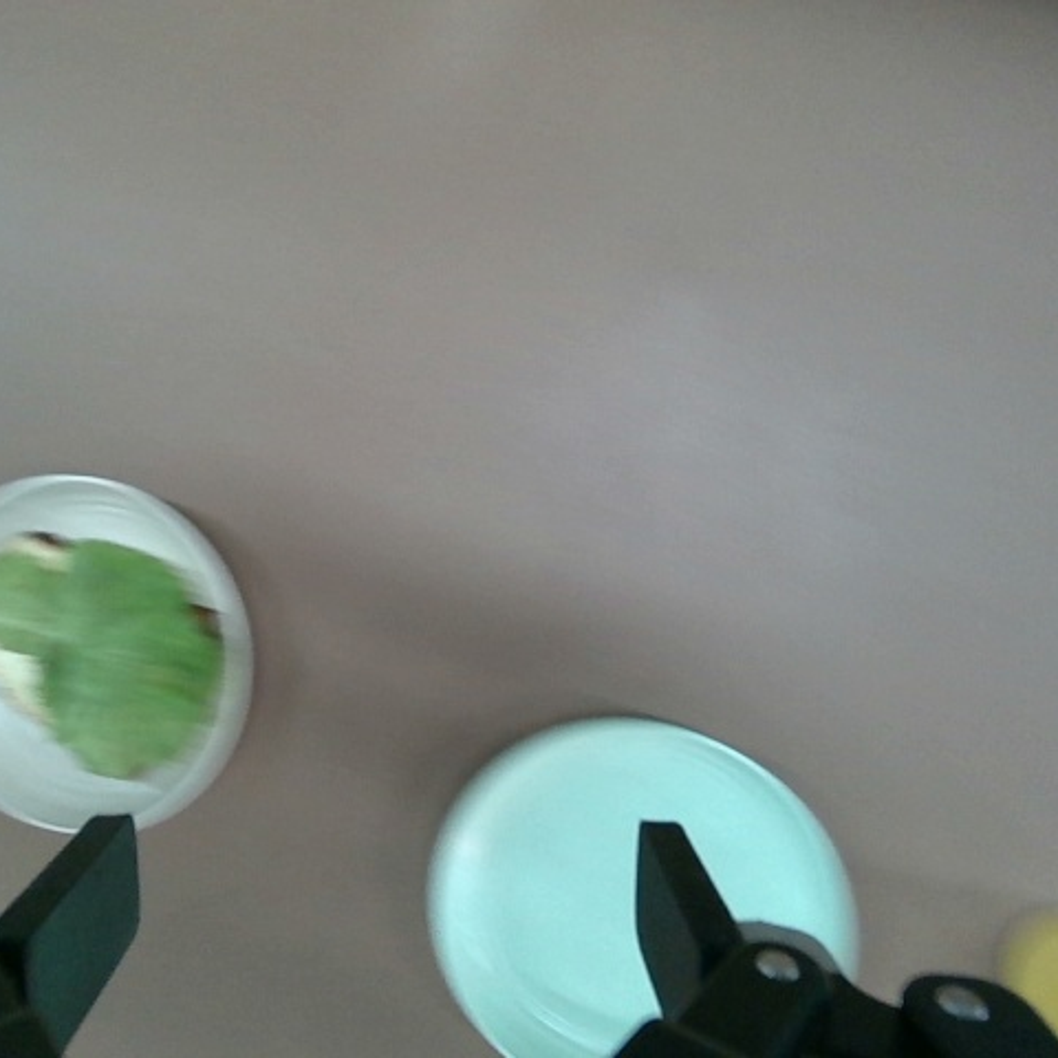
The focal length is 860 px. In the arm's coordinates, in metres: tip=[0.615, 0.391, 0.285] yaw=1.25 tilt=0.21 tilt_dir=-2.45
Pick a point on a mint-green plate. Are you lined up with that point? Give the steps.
Mint-green plate: pixel (530, 893)
Going straight down, the gripper lands at: (524, 642)
Error right in the image ≈ 0.001 m
Error up in the image ≈ -0.131 m
Image right, in the arm's axes = (cos(yaw), sin(yaw)) = (cos(1.25), sin(1.25)) = (0.315, 0.949)
Image up, in the arm's axes = (-sin(yaw), cos(yaw)) = (-0.949, 0.315)
Move = error right × image right + error up × image up = 0.001 × (0.315, 0.949) + (-0.131) × (-0.949, 0.315) = (0.125, -0.040) m
Goal = tip + move = (0.615, 0.391) + (0.125, -0.040) = (0.740, 0.351) m
Length of the move = √(0.125² + (-0.040)²) = 0.131 m
Lined up (within 0.02 m)? 0.131 ≥ 0.02, so no
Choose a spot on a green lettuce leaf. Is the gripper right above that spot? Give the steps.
Green lettuce leaf: pixel (128, 662)
Going straight down, the gripper lands at: (524, 642)
Error right in the image ≈ -0.211 m
Error up in the image ≈ -0.009 m
Image right, in the arm's axes = (cos(yaw), sin(yaw)) = (cos(1.25), sin(1.25)) = (0.315, 0.949)
Image up, in the arm's axes = (-sin(yaw), cos(yaw)) = (-0.949, 0.315)
Move = error right × image right + error up × image up = -0.211 × (0.315, 0.949) + (-0.009) × (-0.949, 0.315) = (-0.058, -0.203) m
Goal = tip + move = (0.615, 0.391) + (-0.058, -0.203) = (0.557, 0.188) m
Length of the move = √((-0.058)² + (-0.203)²) = 0.211 m
Lined up (within 0.02 m)? 0.211 ≥ 0.02, so no
